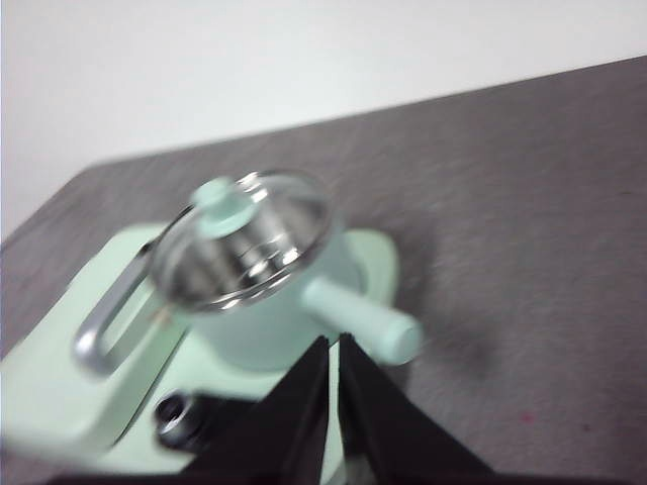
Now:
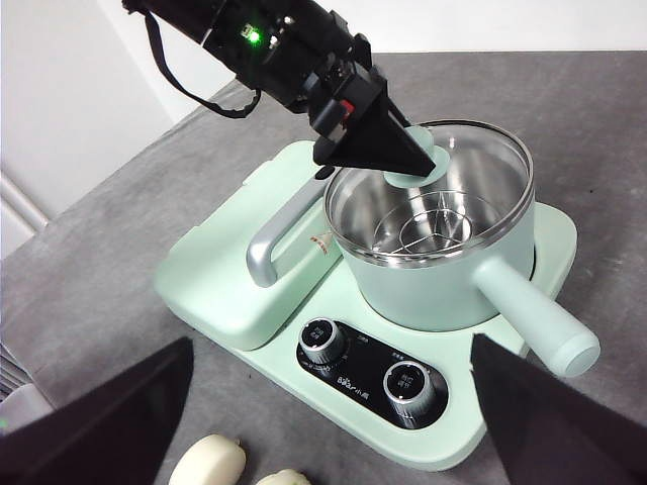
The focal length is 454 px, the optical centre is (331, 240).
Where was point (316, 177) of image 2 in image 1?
[139, 256]
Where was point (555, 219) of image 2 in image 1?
[372, 239]
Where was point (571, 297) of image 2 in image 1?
[406, 304]
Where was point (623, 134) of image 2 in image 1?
[414, 166]
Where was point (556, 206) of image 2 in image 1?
[377, 234]
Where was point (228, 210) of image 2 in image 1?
[54, 316]
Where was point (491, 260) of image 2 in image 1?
[317, 279]
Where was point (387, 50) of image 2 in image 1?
[208, 138]
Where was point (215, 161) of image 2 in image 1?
[41, 277]
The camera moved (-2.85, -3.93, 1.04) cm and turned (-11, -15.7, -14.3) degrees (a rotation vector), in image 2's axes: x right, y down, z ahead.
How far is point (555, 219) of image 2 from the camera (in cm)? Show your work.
In image 1: (372, 239)
Lens distortion: small
Without the rotation = (372, 239) rotated by (11, 15.7, 14.3) degrees = (515, 176)
Shift in y = 176 - 219 = -43 px
Pixels from centre = 176 - 240 = -64 px
Depth = (focal length * move down - pixels from centre * move ahead) / shift = (454 * (-3.93) - (-64) * 1.04) / (-43) = (-1784.22 - (-66.56)) / (-43) = -1717.66 / (-43) = 39.9 cm
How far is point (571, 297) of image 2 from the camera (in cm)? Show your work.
In image 1: (406, 304)
Lens distortion: small
Without the rotation = (406, 304) rotated by (11, 15.7, 14.3) degrees = (531, 252)
Shift in y = 252 - 297 = -45 px
Pixels from centre = 252 - 240 = 12 px
Depth = (focal length * move down - pixels from centre * move ahead) / shift = (454 * (-3.93) - 12 * 1.04) / (-45) = (-1784.22 - 12.48) / (-45) = -1796.7 / (-45) = 39.9 cm
